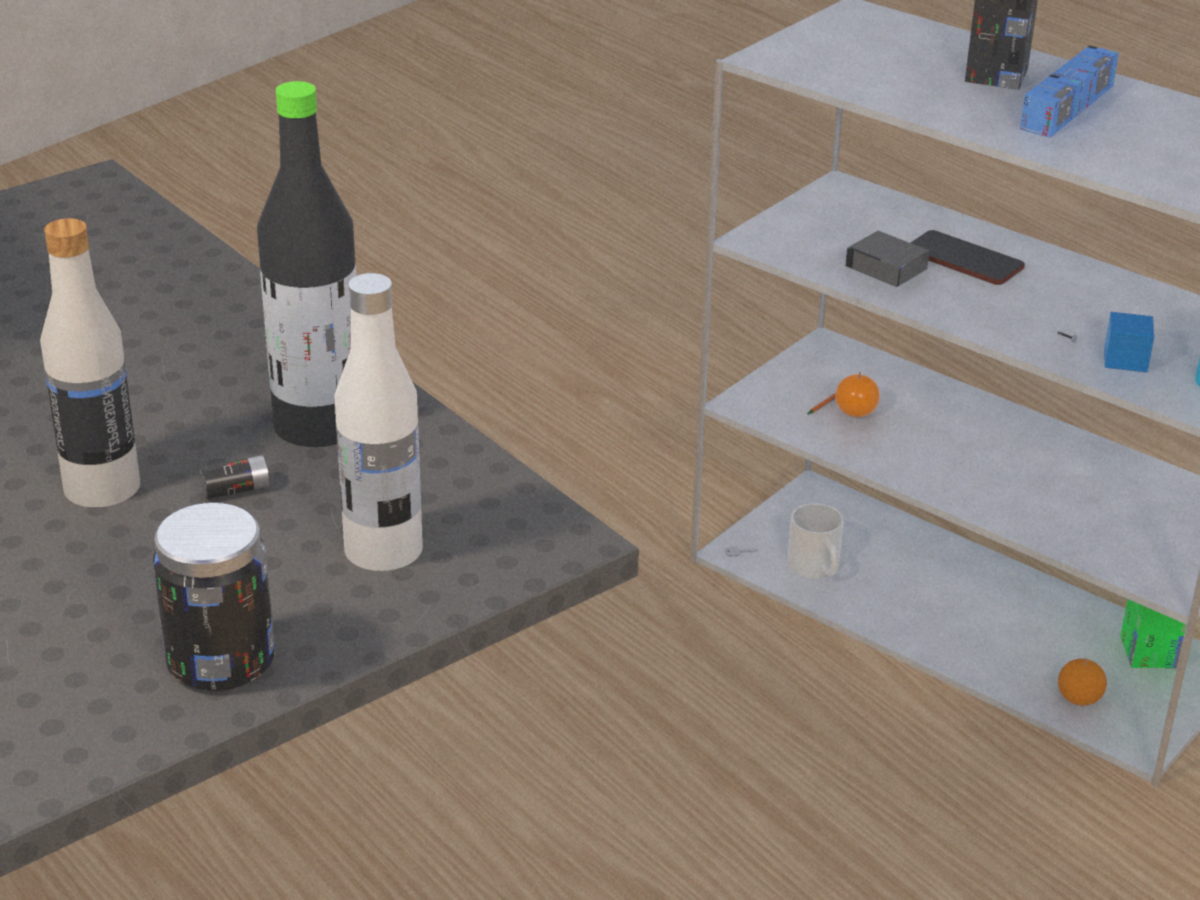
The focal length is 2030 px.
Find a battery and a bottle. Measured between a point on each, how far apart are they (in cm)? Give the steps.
Battery: at (234, 477), depth ≈ 160.5 cm
Bottle: at (86, 377), depth ≈ 153.8 cm
Difference across the image ≈ 12.6 cm
Depth difference = 160.5 - 153.8 = 6.7 cm
Total distance = √(difference across the image² + depth difference²) = √(12.6² + 6.7²) = 14.3 cm
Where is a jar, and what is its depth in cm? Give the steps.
Position in the image: (213, 596)
Edges: (203, 504), (224, 689)
Apparent size = √((224 - 203)² + (689 - 504)²) = 186 px
Real size ≈ 12.9 cm
Depth = focal length × real size / apparent size = 2030 × 12.9 / 186 = 140.8 cm
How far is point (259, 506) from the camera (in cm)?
160.7
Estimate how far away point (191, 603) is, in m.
1.371
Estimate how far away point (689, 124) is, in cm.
440.2
